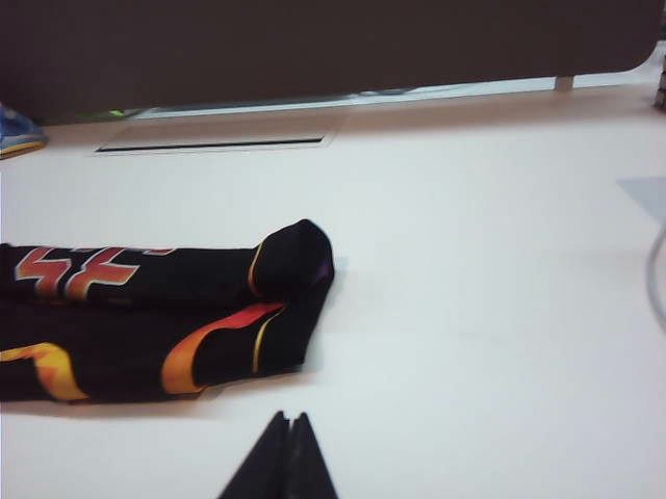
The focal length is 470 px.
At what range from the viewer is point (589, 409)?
0.264m

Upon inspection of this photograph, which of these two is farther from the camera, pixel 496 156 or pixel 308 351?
pixel 496 156

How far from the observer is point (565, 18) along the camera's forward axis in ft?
1.833

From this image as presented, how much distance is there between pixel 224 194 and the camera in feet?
1.813

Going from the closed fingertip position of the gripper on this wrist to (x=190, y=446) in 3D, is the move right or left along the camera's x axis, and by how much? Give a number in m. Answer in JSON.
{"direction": "left", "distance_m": 0.079}

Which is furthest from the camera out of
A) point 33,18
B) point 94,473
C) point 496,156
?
point 33,18

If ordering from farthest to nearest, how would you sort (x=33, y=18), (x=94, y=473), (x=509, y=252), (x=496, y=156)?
(x=33, y=18) > (x=496, y=156) > (x=509, y=252) > (x=94, y=473)

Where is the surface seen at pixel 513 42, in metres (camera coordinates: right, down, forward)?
(0.216, -0.255, 0.590)

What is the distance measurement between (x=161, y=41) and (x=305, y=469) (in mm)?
736

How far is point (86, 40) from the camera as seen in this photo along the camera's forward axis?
708 millimetres

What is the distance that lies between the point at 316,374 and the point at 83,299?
8.78 inches

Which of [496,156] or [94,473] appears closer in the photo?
[94,473]

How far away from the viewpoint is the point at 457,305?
1.134ft

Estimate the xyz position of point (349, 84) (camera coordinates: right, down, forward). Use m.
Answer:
(0.014, -0.232, 0.674)

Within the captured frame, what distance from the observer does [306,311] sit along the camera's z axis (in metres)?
0.348

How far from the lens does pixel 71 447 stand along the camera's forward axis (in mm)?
293

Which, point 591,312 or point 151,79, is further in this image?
point 151,79

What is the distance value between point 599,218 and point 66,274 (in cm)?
46.5

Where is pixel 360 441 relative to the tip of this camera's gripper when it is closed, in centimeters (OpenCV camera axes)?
(2.1, 7.2, 17.3)

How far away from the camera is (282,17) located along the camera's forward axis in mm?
627

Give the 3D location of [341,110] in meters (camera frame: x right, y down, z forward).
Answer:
(0.004, -0.210, 0.724)

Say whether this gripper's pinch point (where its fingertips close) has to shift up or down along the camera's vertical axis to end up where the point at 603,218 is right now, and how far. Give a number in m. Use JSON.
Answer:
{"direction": "up", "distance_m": 0.062}

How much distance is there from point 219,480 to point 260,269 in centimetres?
14.9

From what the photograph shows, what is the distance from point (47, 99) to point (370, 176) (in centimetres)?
61.1

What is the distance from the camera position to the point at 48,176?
67.5cm

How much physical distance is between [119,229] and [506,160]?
0.429 m

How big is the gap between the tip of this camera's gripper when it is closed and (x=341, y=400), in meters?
0.205
